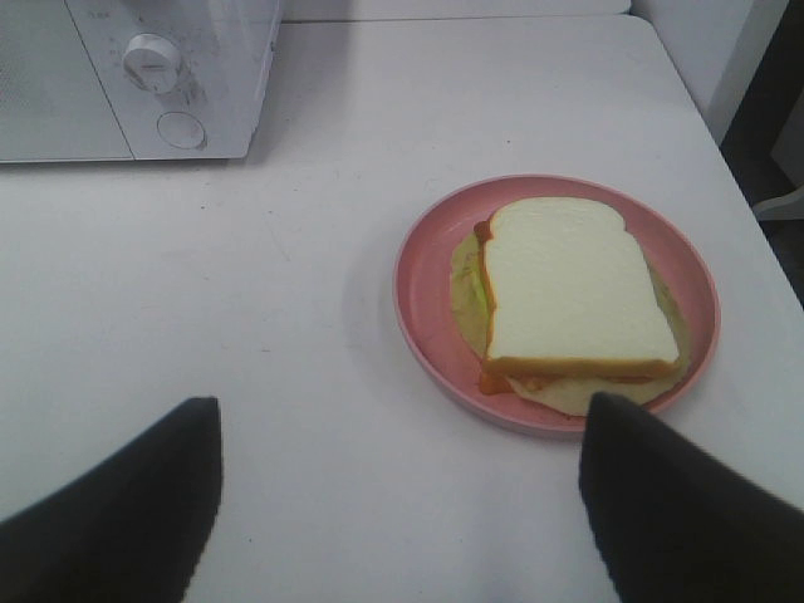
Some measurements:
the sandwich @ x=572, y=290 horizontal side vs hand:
right
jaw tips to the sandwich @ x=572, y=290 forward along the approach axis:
240 mm
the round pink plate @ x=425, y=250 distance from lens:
440 mm
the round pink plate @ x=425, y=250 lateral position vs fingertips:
right 23 mm
